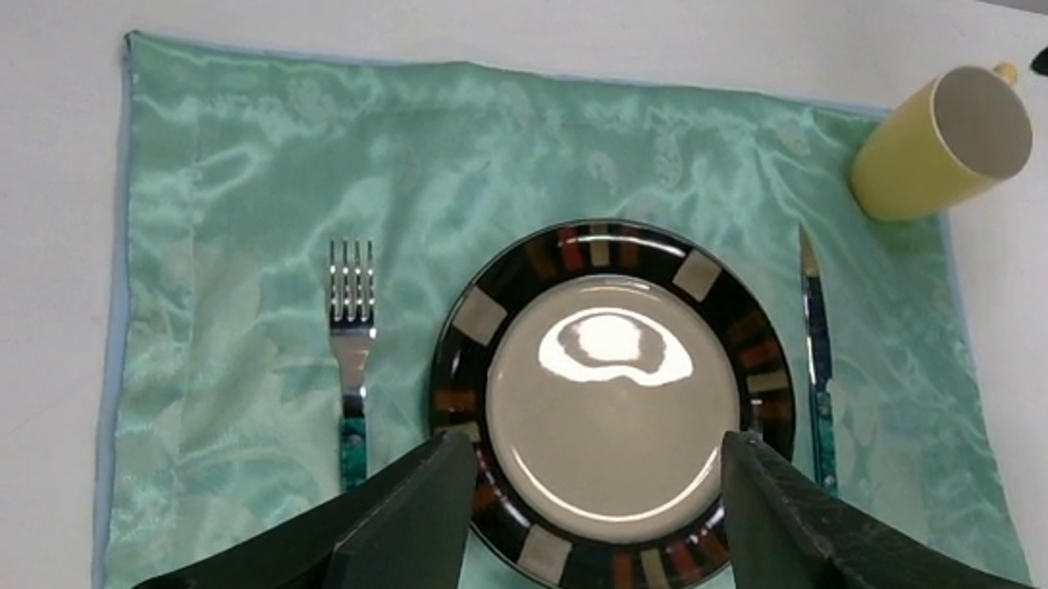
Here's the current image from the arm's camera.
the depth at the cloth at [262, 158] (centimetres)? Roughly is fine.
42 centimetres

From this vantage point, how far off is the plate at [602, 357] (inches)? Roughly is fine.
18 inches

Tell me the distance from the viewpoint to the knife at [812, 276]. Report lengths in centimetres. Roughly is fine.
52 centimetres

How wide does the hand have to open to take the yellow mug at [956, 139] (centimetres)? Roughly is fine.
7 centimetres

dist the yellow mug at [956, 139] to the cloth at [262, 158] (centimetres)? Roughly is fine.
44 centimetres

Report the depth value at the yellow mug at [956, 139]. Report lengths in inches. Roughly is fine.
20 inches

